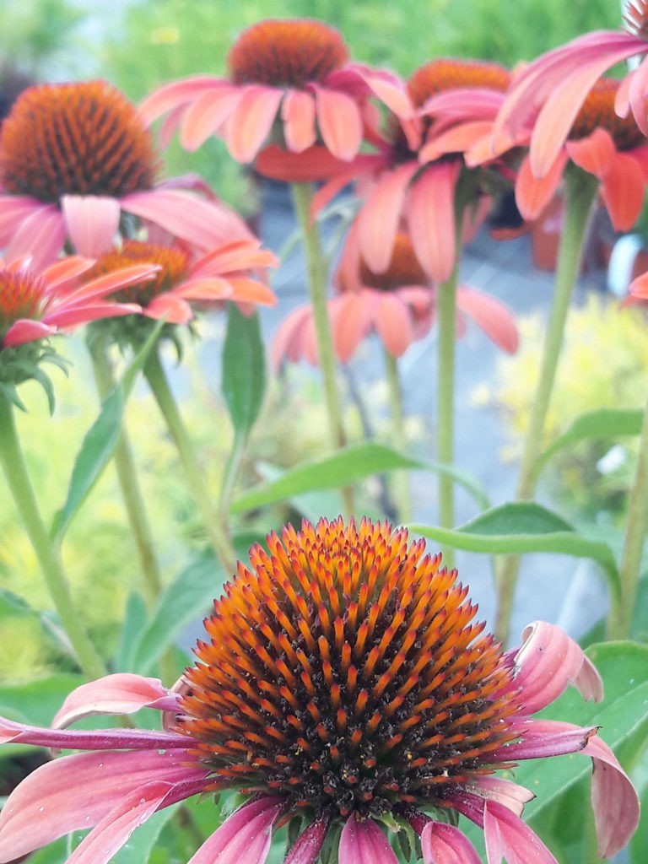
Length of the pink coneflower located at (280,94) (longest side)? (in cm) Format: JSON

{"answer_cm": 7.8}

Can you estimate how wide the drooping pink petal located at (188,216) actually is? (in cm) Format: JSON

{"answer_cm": 1.3}

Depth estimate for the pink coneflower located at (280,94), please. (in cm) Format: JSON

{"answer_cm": 36.8}

